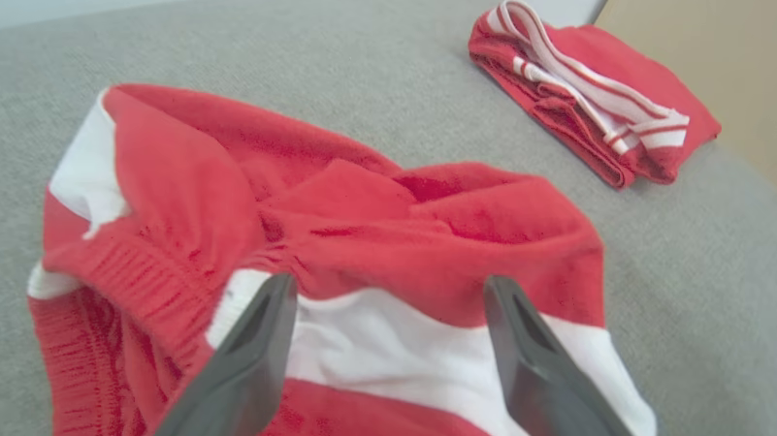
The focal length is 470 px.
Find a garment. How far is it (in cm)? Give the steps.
Pixel: (616, 107)
Opposite edges: (500, 5), (681, 164)
Size in pixels = sqrt((681 - 500)**2 + (164 - 5)**2) = 241 px
True size ~ 15.7 cm
Distance from the camera = focal length * true size / size in pixels = 470 * 15.7 / 241 = 30.6 cm
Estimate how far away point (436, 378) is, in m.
0.12
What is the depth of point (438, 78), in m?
0.33
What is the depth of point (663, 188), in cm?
33.9
